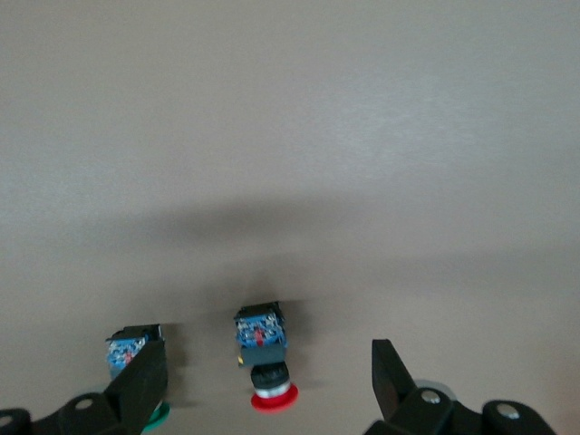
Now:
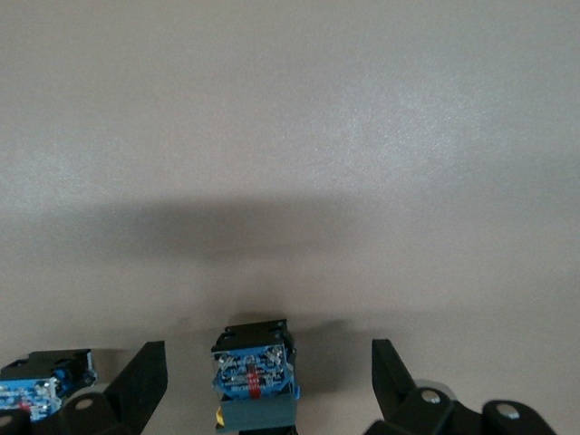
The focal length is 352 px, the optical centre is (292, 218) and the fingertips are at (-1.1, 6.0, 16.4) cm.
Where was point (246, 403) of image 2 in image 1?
[255, 349]
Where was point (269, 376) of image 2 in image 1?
[267, 333]
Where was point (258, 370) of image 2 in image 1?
[261, 330]
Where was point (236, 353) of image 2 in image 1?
[248, 320]
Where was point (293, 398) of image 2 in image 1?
[282, 345]
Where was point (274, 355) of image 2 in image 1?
[270, 321]
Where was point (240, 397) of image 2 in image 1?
[251, 346]
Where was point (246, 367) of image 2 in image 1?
[253, 328]
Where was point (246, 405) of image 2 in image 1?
[255, 350]
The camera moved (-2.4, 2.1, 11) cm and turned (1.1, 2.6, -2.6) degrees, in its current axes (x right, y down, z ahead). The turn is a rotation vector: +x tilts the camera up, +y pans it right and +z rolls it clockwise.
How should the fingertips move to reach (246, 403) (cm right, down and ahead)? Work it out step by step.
Same point in image 1: (255, 349)
Lens distortion: small
With the camera's turn undone = (255, 349) rotated by (-1.1, -2.6, 2.6) degrees = (232, 355)
Shift in y = 355 - 403 = -48 px
Pixels from centre = 355 - 218 = 137 px
Depth = (focal length * move down - pixels from centre * move ahead) / shift = (352 * 2.1 - 137 * 11) / (-48) = (739.2 - 1507) / (-48) = -767.8 / (-48) = 16.0 cm
Right of the camera = (x - centre x) * depth / focal length = (246 - 292) * 16.0 / 352 = -2.1 cm
Down from the camera = (y - centre y) * depth / focal length = (403 - 218) * 16.0 / 352 = 8.4 cm
From the fingertips = (right, down, depth) - fingertips = (-2.1, 8.4, 16.0) - (-1.1, 6.0, 16.4) = (-1.0, 2.4, -0.4) cm
Between the fingers? no
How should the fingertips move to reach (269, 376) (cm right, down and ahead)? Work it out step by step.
Same point in image 1: (267, 333)
Lens distortion: small
With the camera's turn undone = (267, 333) rotated by (-1.1, -2.6, 2.6) degrees = (245, 339)
Shift in y = 339 - 376 = -37 px
Pixels from centre = 339 - 218 = 121 px
Depth = (focal length * move down - pixels from centre * move ahead) / shift = (352 * 2.1 - 121 * 11) / (-37) = (739.2 - 1331) / (-37) = -591.8 / (-37) = 16.0 cm
Right of the camera = (x - centre x) * depth / focal length = (269 - 292) * 16.0 / 352 = -1.0 cm
Down from the camera = (y - centre y) * depth / focal length = (376 - 218) * 16.0 / 352 = 7.2 cm
From the fingertips = (right, down, depth) - fingertips = (-1.0, 7.2, 16.0) - (-1.1, 6.0, 16.4) = (0.1, 1.2, -0.4) cm
Between the fingers? maybe
